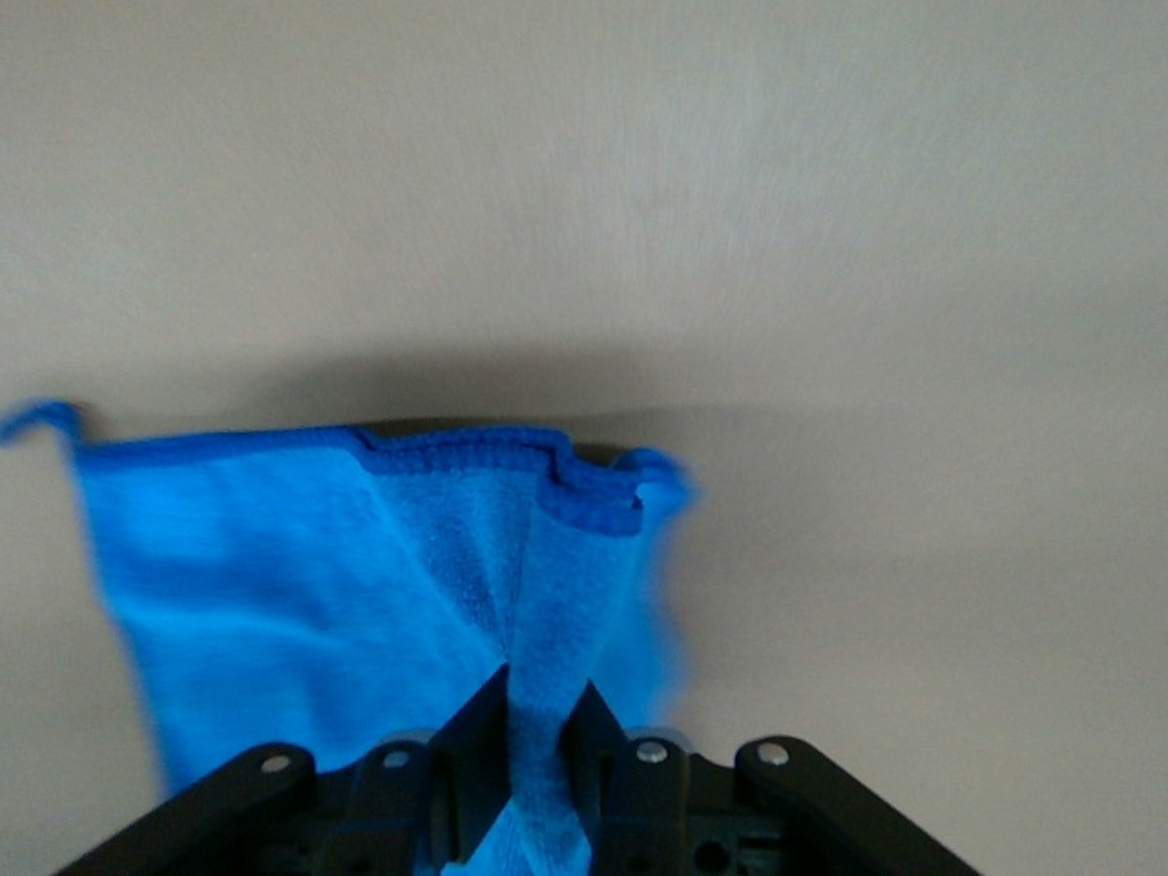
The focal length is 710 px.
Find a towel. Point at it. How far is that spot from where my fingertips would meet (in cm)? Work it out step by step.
Where the fingertips would meet: at (542, 698), depth ≈ 16.4 cm
Towel: at (314, 588), depth ≈ 19.2 cm
Ahead = object depth − fingertip depth = 19.2 − 16.4 = 2.8 cm
Right of the fingertips ≈ -6.4 cm
Down from the fingertips ≈ -2.0 cm
Total distance = √(ahead² + right² + down²) = √(2.8² + (-6.4)² + (-2.0)²) = 7.3 cm
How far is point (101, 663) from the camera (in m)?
0.21
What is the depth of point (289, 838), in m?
0.10
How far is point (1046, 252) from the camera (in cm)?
18.4
